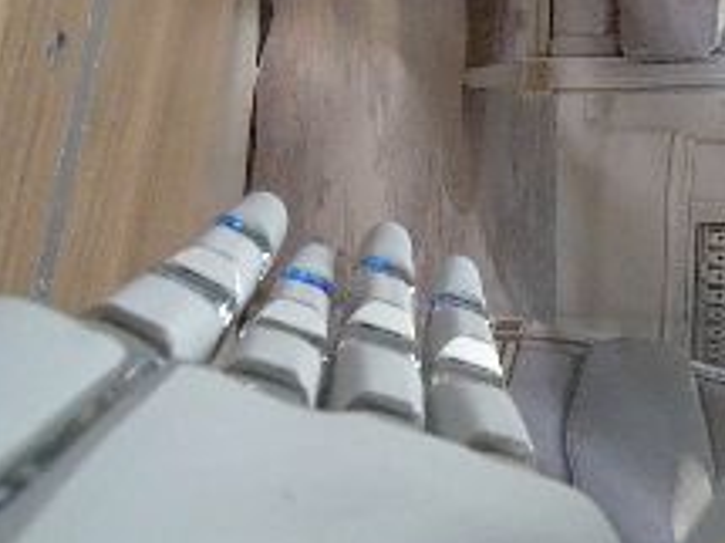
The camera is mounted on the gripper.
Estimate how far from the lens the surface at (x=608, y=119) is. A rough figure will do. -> approx. 21 in
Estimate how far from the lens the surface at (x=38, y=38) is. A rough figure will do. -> approx. 12 in
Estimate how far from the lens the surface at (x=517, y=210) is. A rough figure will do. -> approx. 23 in
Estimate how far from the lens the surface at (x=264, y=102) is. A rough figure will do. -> approx. 24 in
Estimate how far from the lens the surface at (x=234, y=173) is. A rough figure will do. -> approx. 24 in
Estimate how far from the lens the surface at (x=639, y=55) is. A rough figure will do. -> approx. 21 in
